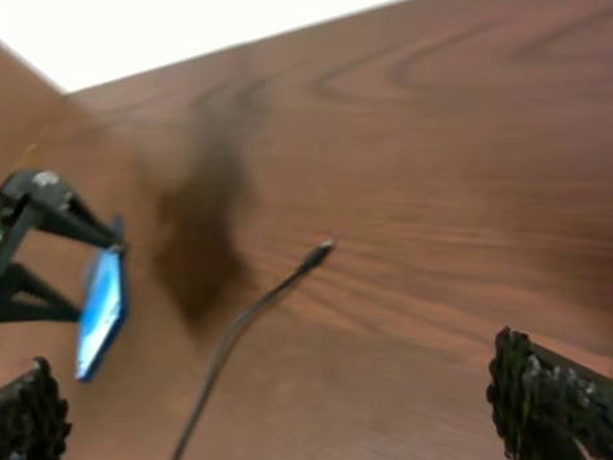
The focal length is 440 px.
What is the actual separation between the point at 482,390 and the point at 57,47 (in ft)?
2.858

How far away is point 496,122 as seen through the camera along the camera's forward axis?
13.49 inches

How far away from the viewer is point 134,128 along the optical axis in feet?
2.147

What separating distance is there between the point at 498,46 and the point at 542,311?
22.8cm

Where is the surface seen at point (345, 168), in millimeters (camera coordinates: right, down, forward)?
(34, -55, 397)

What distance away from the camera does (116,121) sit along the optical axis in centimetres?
70.2

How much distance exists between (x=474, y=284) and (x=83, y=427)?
384 millimetres

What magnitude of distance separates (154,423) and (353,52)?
0.411m

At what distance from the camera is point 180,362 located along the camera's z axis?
38.6cm

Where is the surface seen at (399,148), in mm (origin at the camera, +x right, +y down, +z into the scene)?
(77, -69, 377)

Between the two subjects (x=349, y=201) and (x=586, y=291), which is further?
(x=349, y=201)

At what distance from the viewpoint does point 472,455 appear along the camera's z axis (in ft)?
0.820

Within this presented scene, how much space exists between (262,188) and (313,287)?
134 millimetres

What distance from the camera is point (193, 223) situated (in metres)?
0.469

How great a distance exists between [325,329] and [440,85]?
0.230 metres

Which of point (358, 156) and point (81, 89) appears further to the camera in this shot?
point (81, 89)

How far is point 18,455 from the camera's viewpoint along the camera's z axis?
0.073 meters

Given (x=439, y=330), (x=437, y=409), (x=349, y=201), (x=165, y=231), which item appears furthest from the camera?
(x=165, y=231)

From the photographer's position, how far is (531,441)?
0.086 meters

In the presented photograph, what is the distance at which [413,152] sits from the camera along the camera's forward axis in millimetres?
368

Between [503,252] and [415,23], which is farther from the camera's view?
[415,23]

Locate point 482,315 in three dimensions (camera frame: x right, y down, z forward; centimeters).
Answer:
(10.8, 5.4, 28.3)

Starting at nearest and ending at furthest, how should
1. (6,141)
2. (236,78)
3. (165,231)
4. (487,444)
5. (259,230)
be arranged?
(487,444), (259,230), (165,231), (236,78), (6,141)
